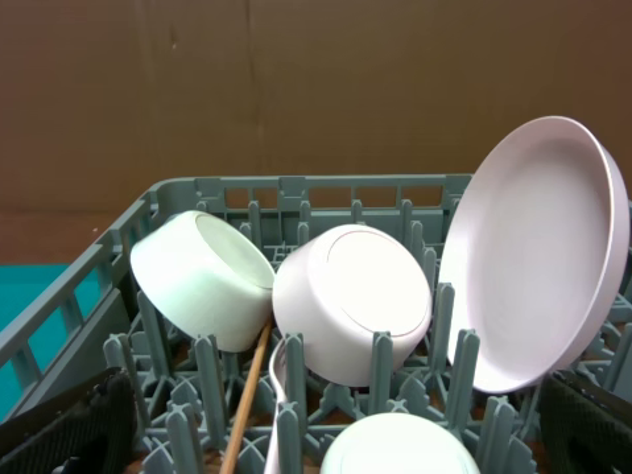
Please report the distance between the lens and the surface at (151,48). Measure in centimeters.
55.7 centimeters
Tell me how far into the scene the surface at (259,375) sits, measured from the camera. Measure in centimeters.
30.1 centimeters
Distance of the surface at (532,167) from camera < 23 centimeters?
No
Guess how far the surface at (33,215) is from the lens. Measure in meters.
0.673 meters
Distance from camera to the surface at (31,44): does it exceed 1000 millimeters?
No
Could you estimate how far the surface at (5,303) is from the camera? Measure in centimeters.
45.2 centimeters
